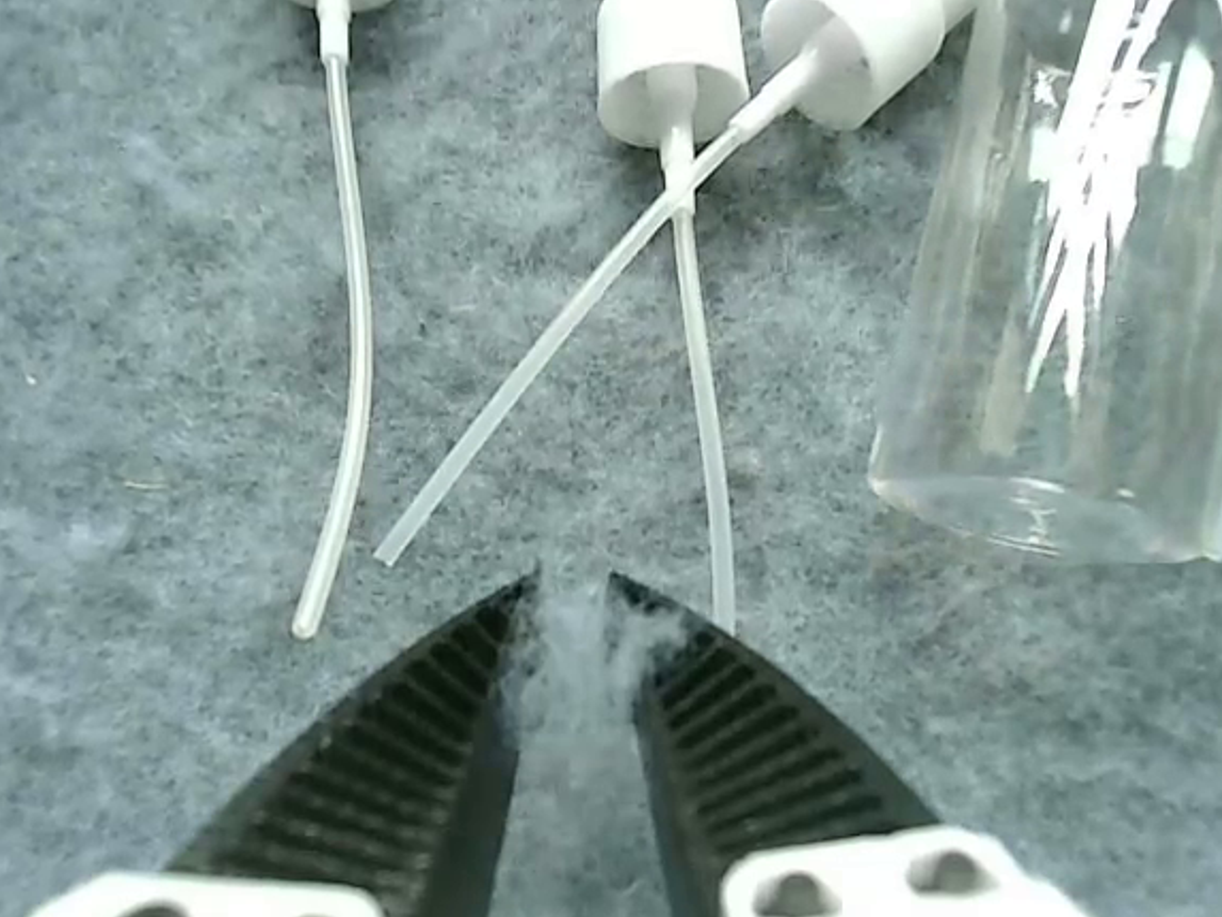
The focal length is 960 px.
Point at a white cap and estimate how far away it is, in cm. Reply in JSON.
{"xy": [668, 13], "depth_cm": 14.4}
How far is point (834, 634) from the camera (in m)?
0.14
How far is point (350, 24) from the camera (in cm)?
16.8
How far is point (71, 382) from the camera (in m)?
0.16
